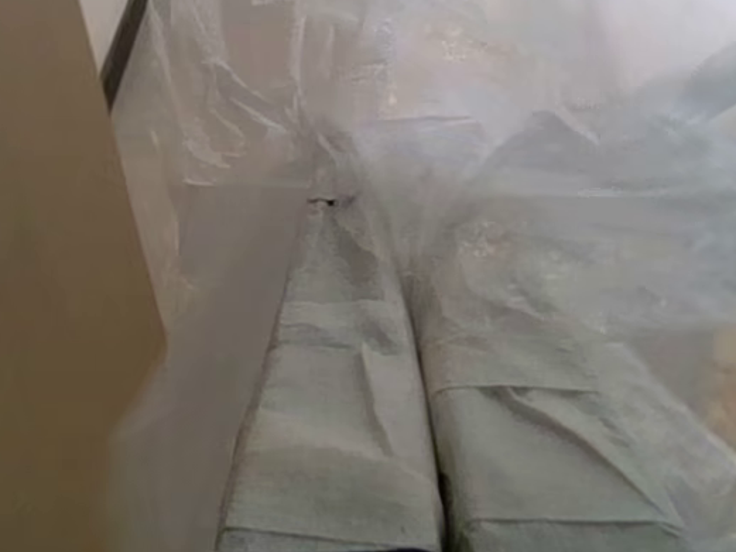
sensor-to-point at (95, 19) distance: 112.3 centimeters.
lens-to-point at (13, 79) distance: 45.5 centimeters.
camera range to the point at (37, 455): 46.3 centimeters.
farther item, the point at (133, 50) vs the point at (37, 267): The point at (133, 50).
